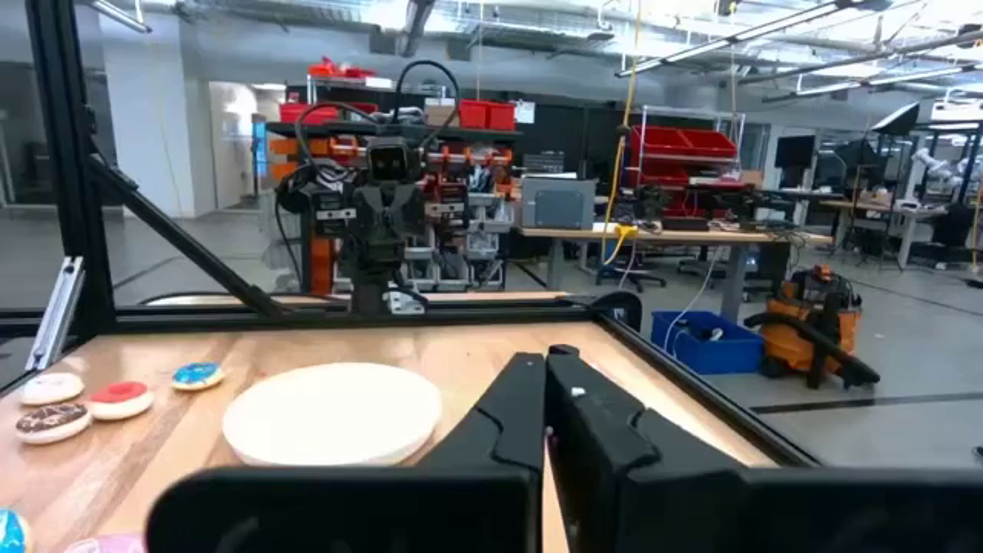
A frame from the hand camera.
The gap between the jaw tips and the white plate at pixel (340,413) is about 16.6 inches.
